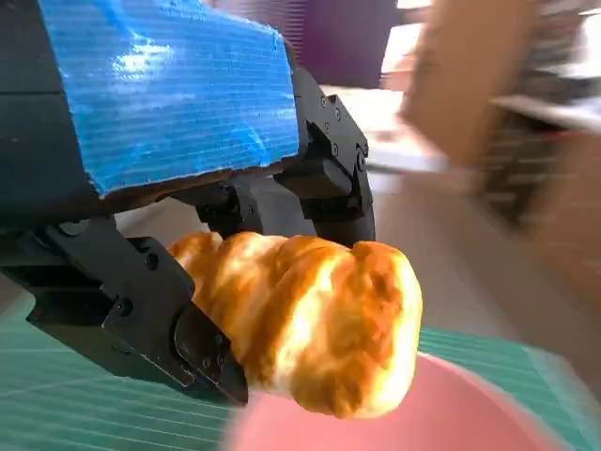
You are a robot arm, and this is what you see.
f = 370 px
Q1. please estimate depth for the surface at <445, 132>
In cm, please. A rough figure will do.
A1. 372 centimetres from the camera.

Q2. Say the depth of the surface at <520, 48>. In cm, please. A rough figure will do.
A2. Looks like 319 centimetres.

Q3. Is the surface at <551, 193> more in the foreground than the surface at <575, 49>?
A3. Yes.

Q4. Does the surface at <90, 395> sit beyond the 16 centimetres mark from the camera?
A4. Yes.

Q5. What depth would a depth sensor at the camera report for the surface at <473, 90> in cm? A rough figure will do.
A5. The camera is 346 centimetres from the surface at <473, 90>.

